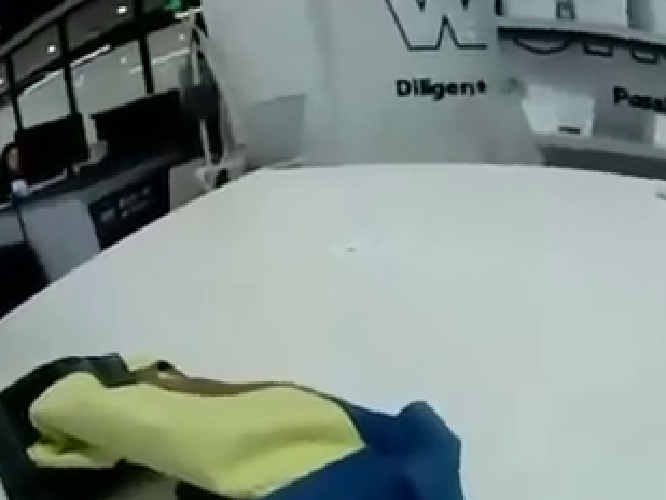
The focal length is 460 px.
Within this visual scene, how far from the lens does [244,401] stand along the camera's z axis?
24.2 centimetres

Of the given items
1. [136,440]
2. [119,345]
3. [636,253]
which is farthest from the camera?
[636,253]

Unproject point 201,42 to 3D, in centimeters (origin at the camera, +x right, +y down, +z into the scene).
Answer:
(-75.0, -125.6, 241.1)

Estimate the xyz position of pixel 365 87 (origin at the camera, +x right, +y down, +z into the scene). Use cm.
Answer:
(19.2, -100.1, 265.2)

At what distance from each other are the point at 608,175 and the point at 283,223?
0.767 m

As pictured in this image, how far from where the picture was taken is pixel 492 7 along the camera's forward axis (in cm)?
173.6

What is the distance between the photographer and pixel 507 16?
1.792m

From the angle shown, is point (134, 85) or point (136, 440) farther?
point (134, 85)

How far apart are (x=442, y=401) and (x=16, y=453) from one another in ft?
0.964

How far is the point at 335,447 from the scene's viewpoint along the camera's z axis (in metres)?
0.214

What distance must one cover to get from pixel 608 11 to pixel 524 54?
2.394ft

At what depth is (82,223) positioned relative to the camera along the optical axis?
200.1 cm

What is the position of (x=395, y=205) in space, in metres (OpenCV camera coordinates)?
(0.103, -0.075, 0.755)

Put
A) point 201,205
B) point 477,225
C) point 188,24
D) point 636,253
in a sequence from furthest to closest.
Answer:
point 188,24 > point 201,205 > point 477,225 > point 636,253

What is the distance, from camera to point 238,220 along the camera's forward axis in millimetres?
792

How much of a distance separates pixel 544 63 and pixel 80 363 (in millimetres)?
2689

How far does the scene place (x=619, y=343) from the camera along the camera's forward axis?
1.060 ft

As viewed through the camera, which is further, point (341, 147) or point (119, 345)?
point (341, 147)

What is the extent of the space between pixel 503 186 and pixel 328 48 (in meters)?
2.072

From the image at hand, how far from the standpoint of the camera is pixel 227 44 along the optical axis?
2458 mm

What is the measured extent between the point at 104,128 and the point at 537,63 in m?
3.256

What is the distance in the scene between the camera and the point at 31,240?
2133 millimetres

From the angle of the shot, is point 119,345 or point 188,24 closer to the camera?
point 119,345
